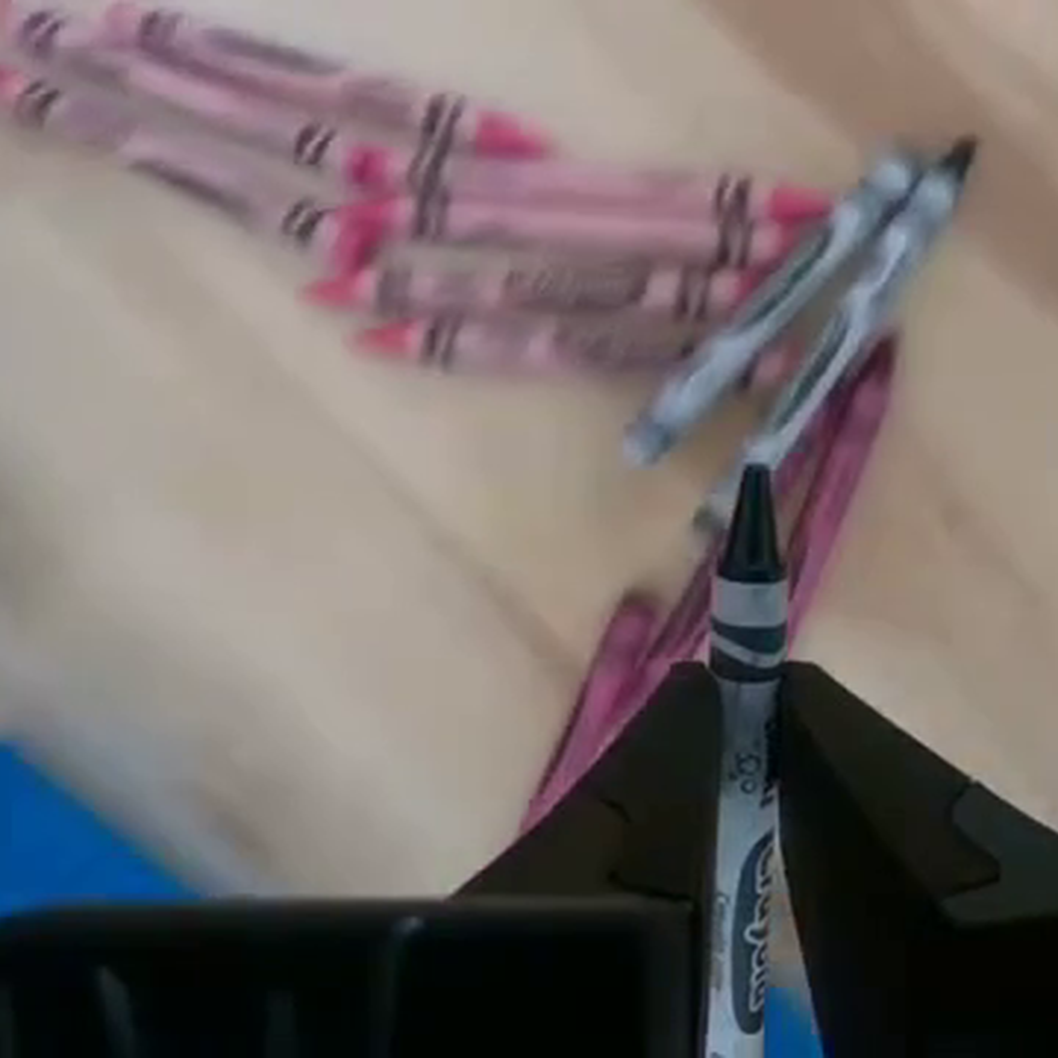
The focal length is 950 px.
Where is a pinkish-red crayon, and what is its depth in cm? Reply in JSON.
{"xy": [430, 218], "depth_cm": 19.0}
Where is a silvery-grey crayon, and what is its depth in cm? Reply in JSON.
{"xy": [771, 307], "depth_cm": 18.3}
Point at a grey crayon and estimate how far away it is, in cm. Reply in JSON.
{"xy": [909, 236], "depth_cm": 18.5}
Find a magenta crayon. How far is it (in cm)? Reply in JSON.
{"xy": [301, 77], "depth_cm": 19.1}
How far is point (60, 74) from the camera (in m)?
0.20
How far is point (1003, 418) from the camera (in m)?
0.19
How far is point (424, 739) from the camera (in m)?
0.21
